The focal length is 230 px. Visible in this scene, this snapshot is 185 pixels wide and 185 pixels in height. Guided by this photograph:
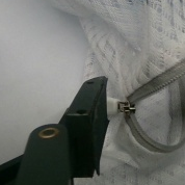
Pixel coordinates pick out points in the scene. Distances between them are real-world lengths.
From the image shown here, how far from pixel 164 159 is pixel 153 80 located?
0.140 feet

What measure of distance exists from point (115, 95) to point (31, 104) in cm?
5.4

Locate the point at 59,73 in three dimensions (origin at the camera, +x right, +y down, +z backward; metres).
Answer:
(-0.020, -0.012, -0.145)

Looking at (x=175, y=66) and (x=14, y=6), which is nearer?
(x=175, y=66)

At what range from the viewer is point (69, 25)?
160 mm

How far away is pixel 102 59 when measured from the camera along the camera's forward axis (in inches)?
5.09

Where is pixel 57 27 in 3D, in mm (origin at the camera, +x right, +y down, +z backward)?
(-24, -45, -161)

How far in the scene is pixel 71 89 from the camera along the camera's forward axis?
0.14 metres

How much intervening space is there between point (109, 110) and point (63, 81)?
0.152 feet

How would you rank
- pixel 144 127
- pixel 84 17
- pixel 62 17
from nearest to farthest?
pixel 144 127 < pixel 84 17 < pixel 62 17

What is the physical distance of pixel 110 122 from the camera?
0.349ft

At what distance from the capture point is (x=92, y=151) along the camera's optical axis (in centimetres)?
7.4

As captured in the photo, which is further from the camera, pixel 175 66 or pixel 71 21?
pixel 71 21

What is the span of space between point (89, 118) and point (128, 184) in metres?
0.06

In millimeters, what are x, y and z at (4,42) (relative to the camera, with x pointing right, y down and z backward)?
(-58, -34, -162)

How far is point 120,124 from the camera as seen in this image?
105 millimetres

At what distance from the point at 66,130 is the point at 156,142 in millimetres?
56

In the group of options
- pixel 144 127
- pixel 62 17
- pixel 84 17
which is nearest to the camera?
pixel 144 127

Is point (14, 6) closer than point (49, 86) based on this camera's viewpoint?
No

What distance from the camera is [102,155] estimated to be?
10.4 centimetres

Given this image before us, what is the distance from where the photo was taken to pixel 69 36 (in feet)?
0.51

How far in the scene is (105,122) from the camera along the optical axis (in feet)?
0.31

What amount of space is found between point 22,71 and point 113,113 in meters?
0.07
